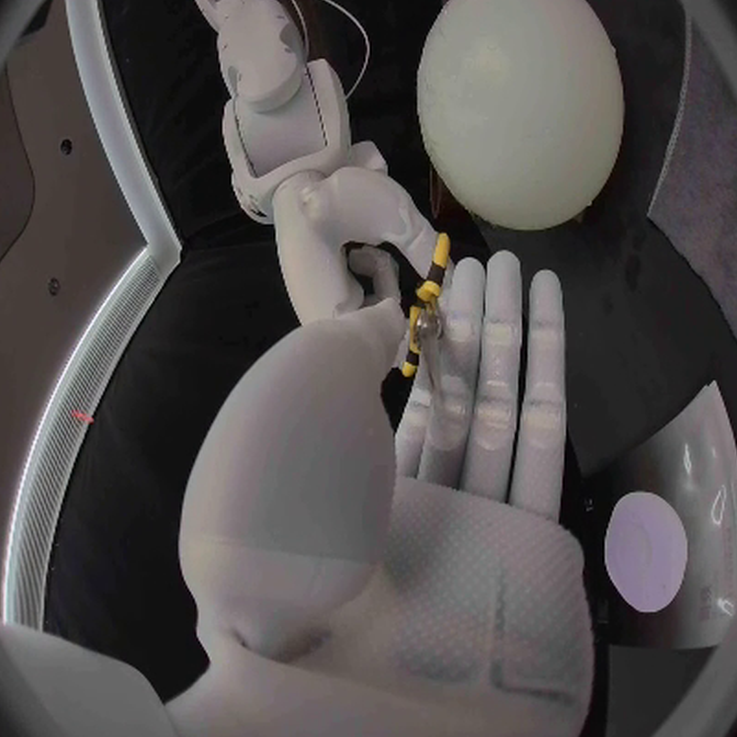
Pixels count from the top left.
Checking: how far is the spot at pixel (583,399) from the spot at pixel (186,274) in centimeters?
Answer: About 156.8 centimetres.
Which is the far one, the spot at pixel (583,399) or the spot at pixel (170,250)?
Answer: The spot at pixel (170,250).
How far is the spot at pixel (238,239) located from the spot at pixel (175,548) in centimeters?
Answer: About 119.1 centimetres.
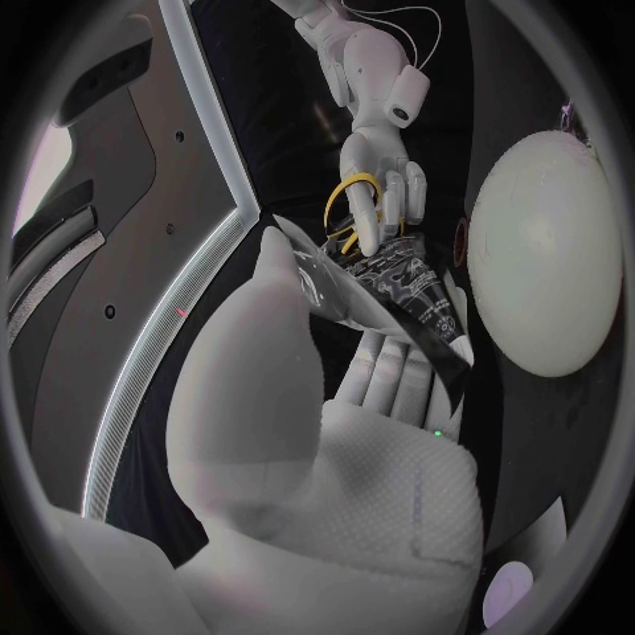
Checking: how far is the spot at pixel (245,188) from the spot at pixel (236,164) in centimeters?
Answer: About 17.8 centimetres.
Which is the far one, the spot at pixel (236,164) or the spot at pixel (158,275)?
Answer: The spot at pixel (236,164).
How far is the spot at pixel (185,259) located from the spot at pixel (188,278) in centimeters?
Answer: About 10.4 centimetres.
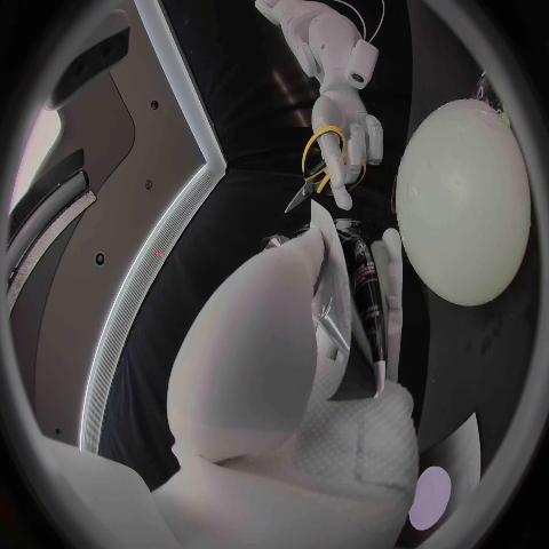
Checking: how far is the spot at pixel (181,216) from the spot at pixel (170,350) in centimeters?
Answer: About 87.3 centimetres.
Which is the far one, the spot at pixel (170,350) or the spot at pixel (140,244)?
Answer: The spot at pixel (140,244).
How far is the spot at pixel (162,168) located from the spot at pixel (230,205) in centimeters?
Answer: About 61.9 centimetres.
